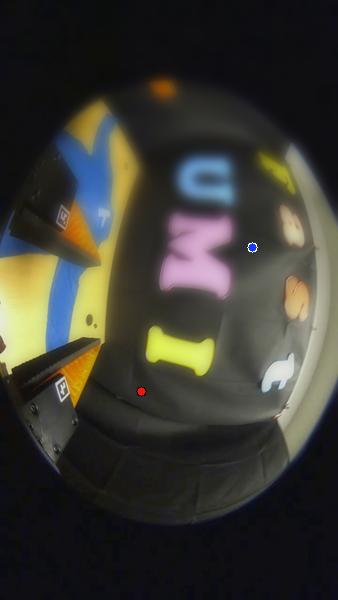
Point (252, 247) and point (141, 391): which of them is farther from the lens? point (141, 391)
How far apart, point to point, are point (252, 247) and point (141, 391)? ~35.3 in
